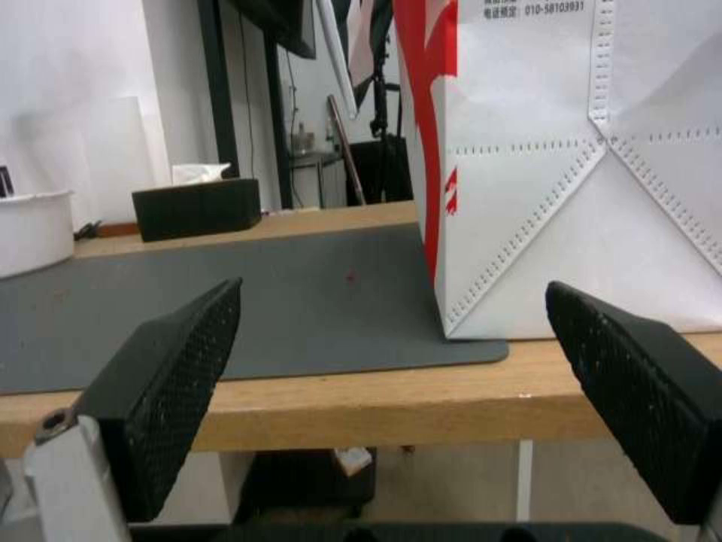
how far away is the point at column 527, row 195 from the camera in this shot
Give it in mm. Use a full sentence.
The camera sees the point at column 527, row 195 at a depth of 237 mm.

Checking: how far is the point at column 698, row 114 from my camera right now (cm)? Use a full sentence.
Along the camera's viewing axis, the point at column 698, row 114 is 22.3 cm out.

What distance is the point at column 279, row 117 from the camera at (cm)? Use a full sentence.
From the lens, the point at column 279, row 117 is about 146.7 cm away.

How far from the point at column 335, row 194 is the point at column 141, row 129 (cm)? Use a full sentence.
The straight-line distance between the point at column 141, row 129 and the point at column 335, row 194 is 152.9 cm.

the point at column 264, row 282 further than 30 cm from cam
Yes.

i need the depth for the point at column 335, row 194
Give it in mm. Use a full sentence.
Relative to the camera, the point at column 335, row 194 sits at a depth of 2366 mm.

